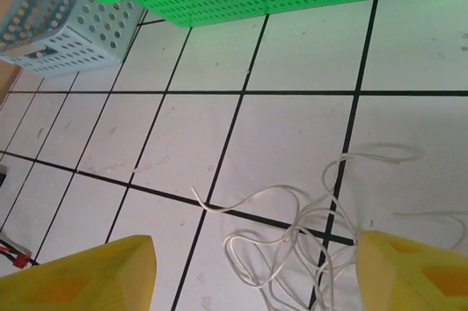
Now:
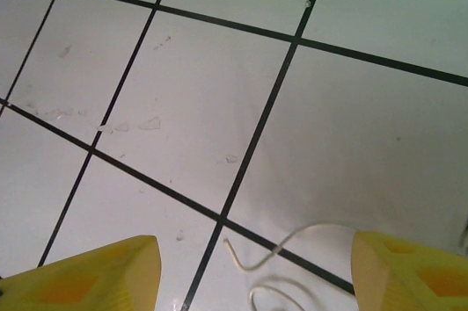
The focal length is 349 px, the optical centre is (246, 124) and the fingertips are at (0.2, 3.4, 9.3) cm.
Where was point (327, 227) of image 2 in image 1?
[265, 192]
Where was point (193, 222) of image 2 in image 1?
[189, 212]
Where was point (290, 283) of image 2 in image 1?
[247, 231]
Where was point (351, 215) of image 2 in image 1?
[278, 181]
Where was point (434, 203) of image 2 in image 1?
[320, 162]
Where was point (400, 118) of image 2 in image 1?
[300, 120]
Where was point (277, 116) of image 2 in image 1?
[234, 137]
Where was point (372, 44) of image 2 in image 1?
[283, 84]
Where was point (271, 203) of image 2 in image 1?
[233, 187]
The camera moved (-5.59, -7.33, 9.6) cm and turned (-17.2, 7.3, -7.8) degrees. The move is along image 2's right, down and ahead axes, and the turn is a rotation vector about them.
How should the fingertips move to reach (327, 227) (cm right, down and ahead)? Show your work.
Same point in image 1: (265, 192)
Lens distortion: small
With the camera's turn undone = (265, 192) rotated by (17.2, -7.3, 7.8) degrees = (218, 85)
Shift in y = 85 − 227 = -142 px
Pixels from centre = 85 − 124 = -39 px
Depth = (focal length × move down − pixels from centre × move ahead) ÷ shift = (349 × (-7.33) − (-39) × 9.6) ÷ (-142) = (-2558.17 − (-374.4)) ÷ (-142) = -2183.77 ÷ (-142) = 15.4 cm
Right of the camera = (x − centre x) × depth ÷ focal length = (327 − 246) × 15.4 ÷ 349 = 3.6 cm
Down from the camera = (y − centre y) × depth ÷ focal length = (227 − 124) × 15.4 ÷ 349 = 4.5 cm
Offset = (right, down, depth) − fingertips = (3.6, 4.5, 15.4) − (0.2, 3.4, 9.3) = (3.4, 1.1, 6.1) cm
Would closing now pinch that exact spot? no
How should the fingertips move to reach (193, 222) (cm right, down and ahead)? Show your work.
Same point in image 1: (189, 212)
Lens distortion: small
With the camera's turn undone = (189, 212) rotated by (17.2, -7.3, 7.8) degrees = (140, 95)
Shift in y = 95 − 222 = -127 px
Pixels from centre = 95 − 124 = -29 px
Depth = (focal length × move down − pixels from centre × move ahead) ÷ shift = (349 × (-7.33) − (-29) × 9.6) ÷ (-127) = (-2558.17 − (-278.4)) ÷ (-127) = -2279.77 ÷ (-127) = 18.0 cm
Right of the camera = (x − centre x) × depth ÷ focal length = (193 − 246) × 18.0 ÷ 349 = -2.7 cm
Down from the camera = (y − centre y) × depth ÷ focal length = (222 − 124) × 18.0 ÷ 349 = 5.1 cm
Offset = (right, down, depth) − fingertips = (-2.7, 5.1, 18.0) − (0.2, 3.4, 9.3) = (-2.9, 1.7, 8.7) cm
Would closing now pinch that exact spot? no
